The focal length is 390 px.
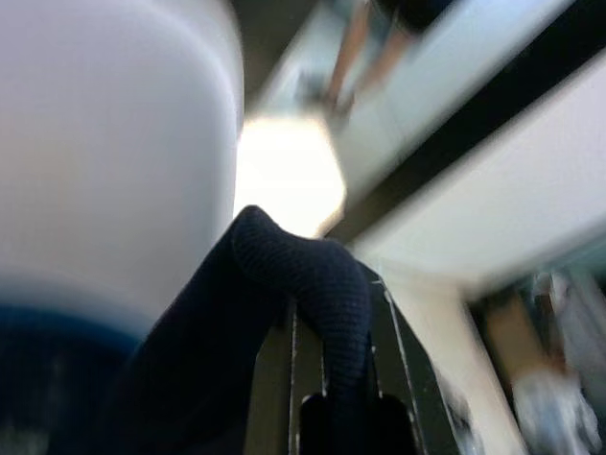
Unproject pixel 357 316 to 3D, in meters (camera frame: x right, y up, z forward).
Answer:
(0.010, -0.016, 0.072)

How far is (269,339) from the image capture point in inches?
2.86

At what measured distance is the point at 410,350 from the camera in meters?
0.069

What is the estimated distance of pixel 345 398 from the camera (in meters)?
0.067

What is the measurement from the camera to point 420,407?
2.41 inches

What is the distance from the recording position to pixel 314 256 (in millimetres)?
78

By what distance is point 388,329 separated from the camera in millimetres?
73

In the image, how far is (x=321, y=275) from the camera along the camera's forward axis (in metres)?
0.075

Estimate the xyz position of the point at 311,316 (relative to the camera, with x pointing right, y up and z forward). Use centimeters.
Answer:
(0.2, -1.7, 7.4)

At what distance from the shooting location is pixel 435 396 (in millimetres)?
63

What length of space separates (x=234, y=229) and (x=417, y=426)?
0.057 metres

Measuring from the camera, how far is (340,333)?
7.0 cm

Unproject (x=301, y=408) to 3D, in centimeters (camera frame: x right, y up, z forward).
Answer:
(0.0, -2.9, 6.3)
